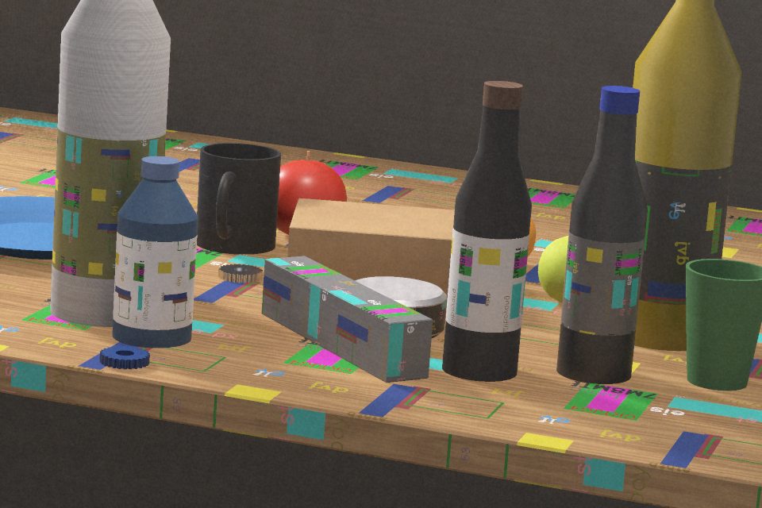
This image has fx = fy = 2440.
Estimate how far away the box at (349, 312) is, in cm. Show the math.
Real span ≈ 6.1 cm
Edge pixels: (330, 351), (363, 285)
Span in pixels = √((363 - 330)² + (351 - 285)²) = 74 px
Distance from the camera = focal length · real span / span in pixels = 2440 · 6.1 / 74 = 201.1 cm
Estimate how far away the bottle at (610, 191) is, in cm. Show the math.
Real span ≈ 23.4 cm
Edge pixels: (592, 382), (621, 87)
Span in pixels = √((621 - 592)² + (382 - 87)²) = 296 px
Distance from the camera = focal length · real span / span in pixels = 2440 · 23.4 / 296 = 192.9 cm
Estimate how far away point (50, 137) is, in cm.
271.1
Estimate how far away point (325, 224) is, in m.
2.150
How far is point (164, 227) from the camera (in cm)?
191.7
